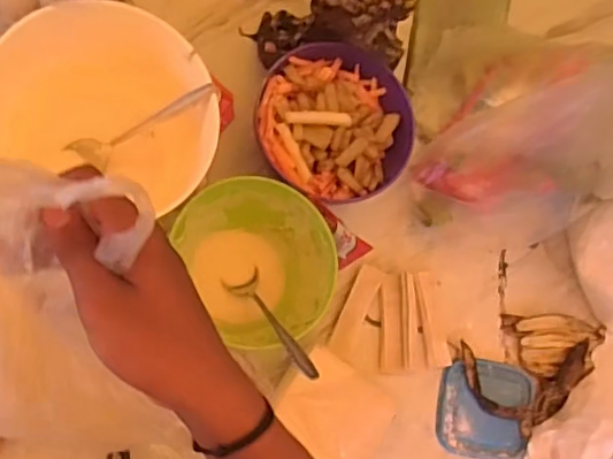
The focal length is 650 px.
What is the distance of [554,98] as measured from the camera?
634 millimetres

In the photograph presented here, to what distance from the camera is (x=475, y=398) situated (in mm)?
674

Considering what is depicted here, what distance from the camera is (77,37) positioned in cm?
55.1

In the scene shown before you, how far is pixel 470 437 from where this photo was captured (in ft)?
2.181

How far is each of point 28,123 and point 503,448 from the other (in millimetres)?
557

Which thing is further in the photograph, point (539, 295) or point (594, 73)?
point (539, 295)

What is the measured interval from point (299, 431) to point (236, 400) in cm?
30.6

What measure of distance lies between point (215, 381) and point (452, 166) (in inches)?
17.31

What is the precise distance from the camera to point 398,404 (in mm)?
644

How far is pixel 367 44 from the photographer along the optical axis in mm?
626

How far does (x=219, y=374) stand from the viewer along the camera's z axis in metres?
0.285

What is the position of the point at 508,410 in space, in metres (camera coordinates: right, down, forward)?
(0.197, 0.183, 0.678)

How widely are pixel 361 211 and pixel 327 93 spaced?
0.127 m

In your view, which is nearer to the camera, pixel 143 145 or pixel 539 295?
pixel 143 145

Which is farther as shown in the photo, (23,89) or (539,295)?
(539,295)

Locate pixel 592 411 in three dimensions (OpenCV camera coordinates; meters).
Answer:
(0.262, 0.174, 0.648)

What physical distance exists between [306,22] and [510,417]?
0.430 meters

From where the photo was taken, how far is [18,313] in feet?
0.936

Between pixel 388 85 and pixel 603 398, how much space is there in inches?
14.40

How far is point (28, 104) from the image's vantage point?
0.561 metres

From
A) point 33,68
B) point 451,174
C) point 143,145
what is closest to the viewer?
point 33,68

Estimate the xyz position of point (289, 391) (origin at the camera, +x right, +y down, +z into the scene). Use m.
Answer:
(-0.017, 0.149, 0.590)

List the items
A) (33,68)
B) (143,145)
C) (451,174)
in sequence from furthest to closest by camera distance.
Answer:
(451,174), (143,145), (33,68)
